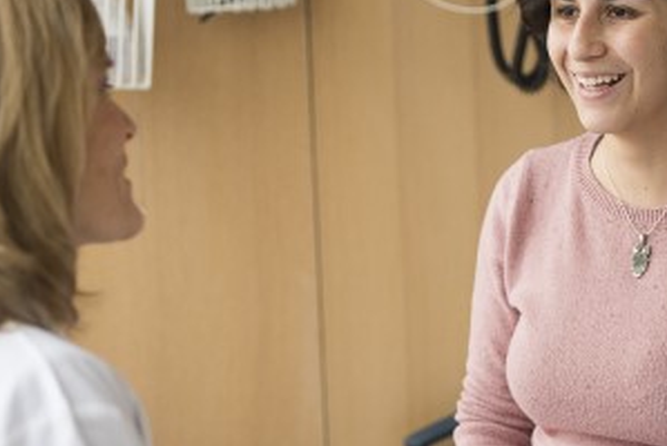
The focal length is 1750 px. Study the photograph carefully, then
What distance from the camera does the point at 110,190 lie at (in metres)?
1.44

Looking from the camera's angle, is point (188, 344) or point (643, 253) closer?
point (643, 253)

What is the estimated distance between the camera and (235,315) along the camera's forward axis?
304cm

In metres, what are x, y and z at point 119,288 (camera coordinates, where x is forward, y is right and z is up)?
(3.02, -0.37, -0.11)

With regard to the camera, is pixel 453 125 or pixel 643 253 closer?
pixel 643 253

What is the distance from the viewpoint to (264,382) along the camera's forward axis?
10.0 feet

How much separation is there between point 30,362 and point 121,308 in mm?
1846

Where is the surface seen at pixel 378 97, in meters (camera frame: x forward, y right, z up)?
(3.02, 0.08, 0.22)

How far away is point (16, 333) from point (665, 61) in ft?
3.34

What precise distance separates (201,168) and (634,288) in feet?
3.92

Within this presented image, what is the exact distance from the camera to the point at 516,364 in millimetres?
2052

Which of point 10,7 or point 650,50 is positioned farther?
point 650,50

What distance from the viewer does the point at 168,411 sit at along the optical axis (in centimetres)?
304

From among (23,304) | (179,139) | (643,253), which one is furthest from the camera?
(179,139)

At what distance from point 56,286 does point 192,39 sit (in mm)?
1743

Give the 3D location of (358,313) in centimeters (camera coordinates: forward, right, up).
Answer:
(305, 4, -16)

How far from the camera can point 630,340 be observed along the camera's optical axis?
6.38 feet

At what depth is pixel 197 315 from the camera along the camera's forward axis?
3.03 metres

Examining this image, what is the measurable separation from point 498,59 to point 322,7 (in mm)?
314

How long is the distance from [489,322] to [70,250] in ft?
3.00

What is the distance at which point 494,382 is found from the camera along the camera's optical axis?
2.13m

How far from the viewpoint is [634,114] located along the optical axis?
6.58ft

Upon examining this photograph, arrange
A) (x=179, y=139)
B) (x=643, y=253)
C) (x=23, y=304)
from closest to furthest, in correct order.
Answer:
1. (x=23, y=304)
2. (x=643, y=253)
3. (x=179, y=139)
